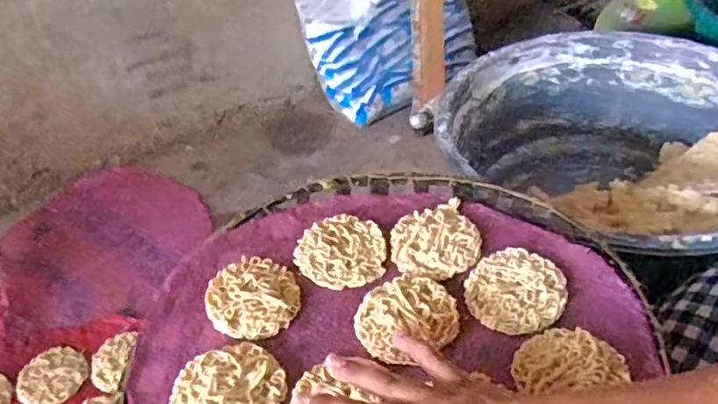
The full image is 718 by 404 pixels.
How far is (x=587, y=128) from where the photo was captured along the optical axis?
89.3 cm

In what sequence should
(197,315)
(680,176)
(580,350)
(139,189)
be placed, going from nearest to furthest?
(580,350), (197,315), (680,176), (139,189)

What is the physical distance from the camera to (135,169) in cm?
97.6

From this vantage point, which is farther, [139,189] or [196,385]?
[139,189]

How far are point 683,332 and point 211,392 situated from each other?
36.9 cm

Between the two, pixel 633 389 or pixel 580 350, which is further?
pixel 580 350

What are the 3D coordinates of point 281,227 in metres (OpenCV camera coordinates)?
(-0.071, 0.024, 0.542)

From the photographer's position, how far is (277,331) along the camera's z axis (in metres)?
0.457

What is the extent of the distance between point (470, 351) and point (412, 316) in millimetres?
50

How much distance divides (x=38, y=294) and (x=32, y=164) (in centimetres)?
23.3

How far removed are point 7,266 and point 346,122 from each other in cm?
55.8

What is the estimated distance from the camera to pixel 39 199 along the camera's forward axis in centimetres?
93.6

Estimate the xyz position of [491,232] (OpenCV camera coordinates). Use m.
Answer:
(0.115, 0.026, 0.519)

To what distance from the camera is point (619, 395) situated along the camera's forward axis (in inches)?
13.02

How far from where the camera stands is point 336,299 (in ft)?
1.578

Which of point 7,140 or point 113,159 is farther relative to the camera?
point 113,159

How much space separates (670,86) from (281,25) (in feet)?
2.023

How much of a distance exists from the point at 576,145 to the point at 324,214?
1.686 feet

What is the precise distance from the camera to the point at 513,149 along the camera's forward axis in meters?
0.905

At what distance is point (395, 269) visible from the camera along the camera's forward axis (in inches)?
19.70

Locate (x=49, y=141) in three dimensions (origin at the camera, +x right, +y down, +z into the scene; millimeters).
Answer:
(-480, -93, 921)

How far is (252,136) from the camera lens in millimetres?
1036

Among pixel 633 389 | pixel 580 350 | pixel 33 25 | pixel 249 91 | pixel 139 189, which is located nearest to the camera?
pixel 633 389
